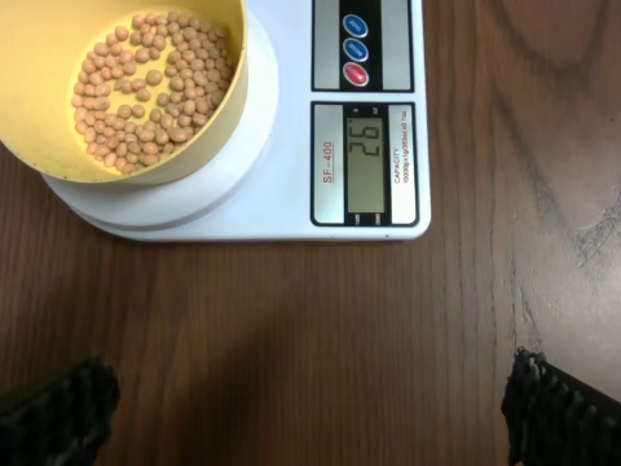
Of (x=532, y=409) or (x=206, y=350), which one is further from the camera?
(x=206, y=350)

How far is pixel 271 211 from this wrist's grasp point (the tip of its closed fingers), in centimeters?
13.0

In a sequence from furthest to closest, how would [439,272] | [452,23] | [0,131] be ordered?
[452,23]
[439,272]
[0,131]

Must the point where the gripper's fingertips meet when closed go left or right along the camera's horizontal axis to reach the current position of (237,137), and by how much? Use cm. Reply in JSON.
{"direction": "left", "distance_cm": 3.4}

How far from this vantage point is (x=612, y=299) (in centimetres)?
20.9

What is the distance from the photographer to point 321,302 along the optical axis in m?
0.226

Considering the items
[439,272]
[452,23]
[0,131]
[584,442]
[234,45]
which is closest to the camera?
[584,442]

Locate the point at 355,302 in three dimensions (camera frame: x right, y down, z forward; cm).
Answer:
(2.4, 3.7, 22.4)

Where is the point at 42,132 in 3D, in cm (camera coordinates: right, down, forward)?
(-12.5, -4.7, 19.5)

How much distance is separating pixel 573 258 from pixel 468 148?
0.259ft

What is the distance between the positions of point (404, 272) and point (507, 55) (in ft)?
0.459

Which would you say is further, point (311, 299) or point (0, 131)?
point (311, 299)

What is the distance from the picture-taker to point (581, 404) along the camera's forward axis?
0.073 meters

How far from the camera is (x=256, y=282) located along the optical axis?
23.2 centimetres

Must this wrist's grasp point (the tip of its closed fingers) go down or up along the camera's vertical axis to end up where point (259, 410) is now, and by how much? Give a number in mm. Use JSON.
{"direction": "down", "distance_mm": 59}

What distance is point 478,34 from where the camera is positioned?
0.800ft

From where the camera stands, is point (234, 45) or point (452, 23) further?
point (452, 23)

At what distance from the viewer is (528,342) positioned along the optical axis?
0.210 m

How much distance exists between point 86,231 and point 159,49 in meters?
0.115

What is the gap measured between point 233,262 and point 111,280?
0.240ft

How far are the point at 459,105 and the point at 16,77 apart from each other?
225 millimetres

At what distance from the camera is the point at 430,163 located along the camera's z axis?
0.233 metres

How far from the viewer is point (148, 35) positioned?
217 mm

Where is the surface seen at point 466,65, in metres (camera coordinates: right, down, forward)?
(0.090, -0.097, 0.241)

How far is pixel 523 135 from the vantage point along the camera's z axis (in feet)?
0.755

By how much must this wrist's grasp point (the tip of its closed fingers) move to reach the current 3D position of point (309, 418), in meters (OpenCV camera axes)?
(0.000, 0.062, 0.120)

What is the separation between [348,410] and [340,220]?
0.097 meters
